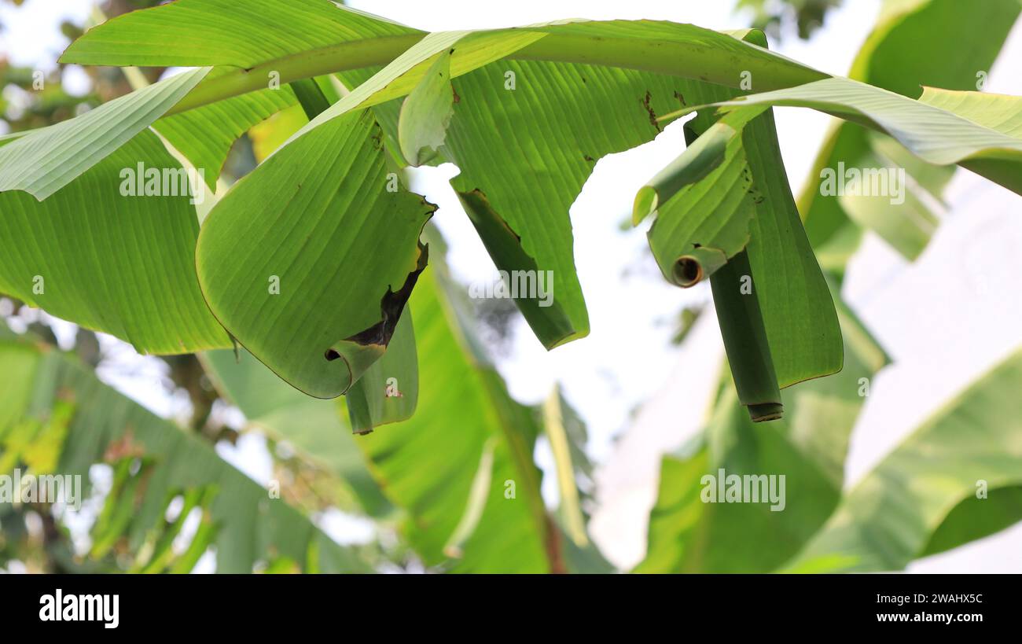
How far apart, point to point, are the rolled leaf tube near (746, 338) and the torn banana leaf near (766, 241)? 11.1 centimeters
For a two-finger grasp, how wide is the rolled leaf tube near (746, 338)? 3.2 centimeters
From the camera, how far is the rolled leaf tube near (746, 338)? 89.9 centimeters
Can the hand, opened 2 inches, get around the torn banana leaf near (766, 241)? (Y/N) N
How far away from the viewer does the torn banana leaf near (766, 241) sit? 97.1 centimeters
